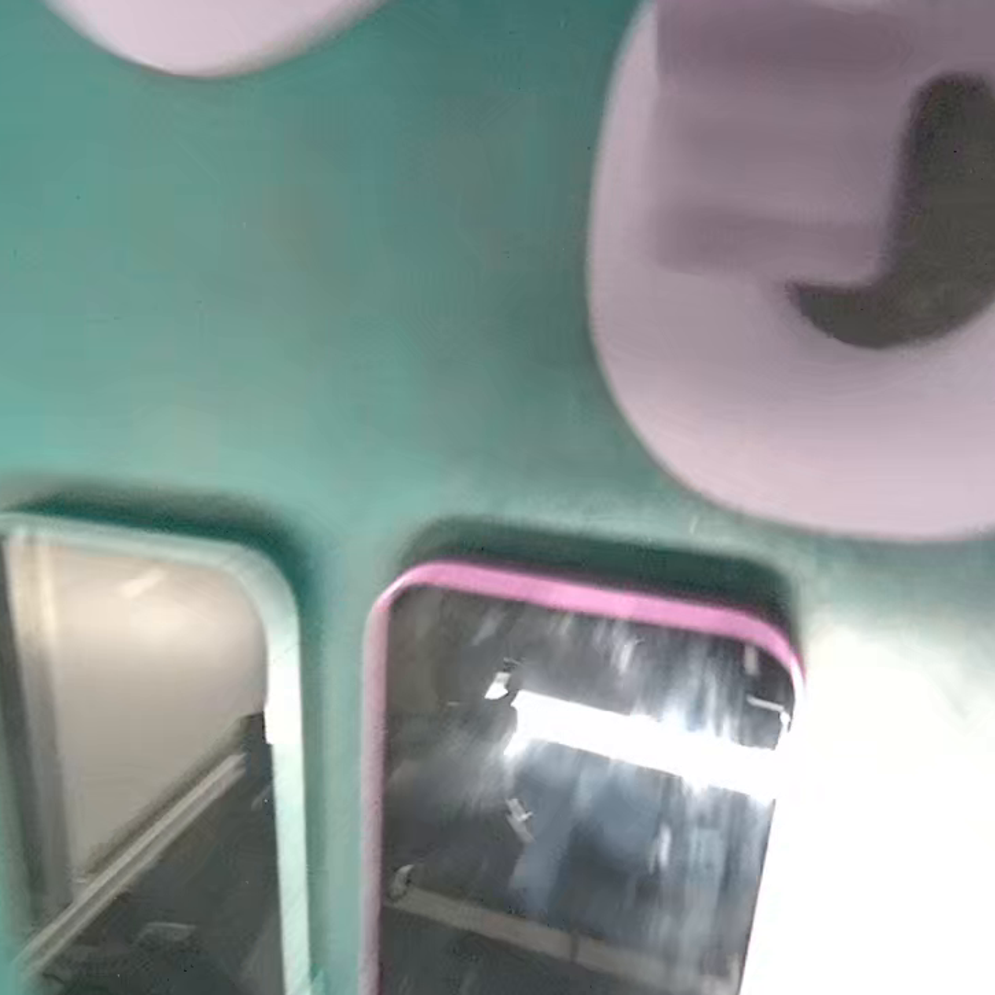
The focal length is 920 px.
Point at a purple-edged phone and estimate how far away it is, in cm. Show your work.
Location: (579, 715)
Edge pixels: (372, 903), (744, 968)
Size in pixels = √((744 - 372)² + (968 - 903)²) = 378 px
Physical size ≈ 7.2 cm
Depth = focal length · physical size / size in pixels = 920 · 7.2 / 378 = 17.5 cm
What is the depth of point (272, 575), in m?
0.169
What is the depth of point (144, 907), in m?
0.202
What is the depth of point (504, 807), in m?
0.173
